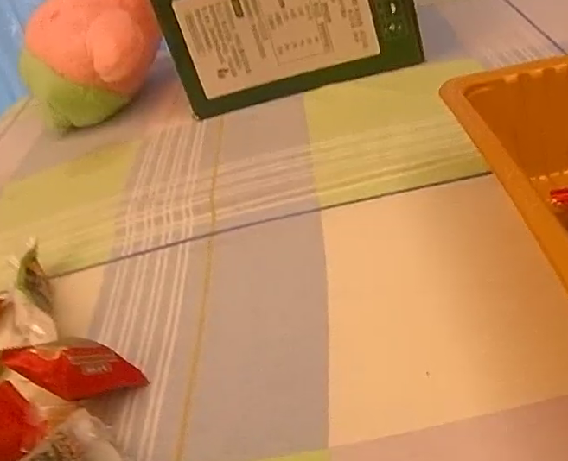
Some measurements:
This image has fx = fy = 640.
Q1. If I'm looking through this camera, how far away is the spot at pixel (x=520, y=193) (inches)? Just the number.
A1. 10.2

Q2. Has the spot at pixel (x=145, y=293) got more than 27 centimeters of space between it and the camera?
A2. Yes.

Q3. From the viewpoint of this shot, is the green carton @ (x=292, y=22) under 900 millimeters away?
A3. Yes.

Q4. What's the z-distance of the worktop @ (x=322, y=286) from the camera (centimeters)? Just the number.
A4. 34.7

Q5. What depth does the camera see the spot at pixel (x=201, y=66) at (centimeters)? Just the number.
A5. 53.4

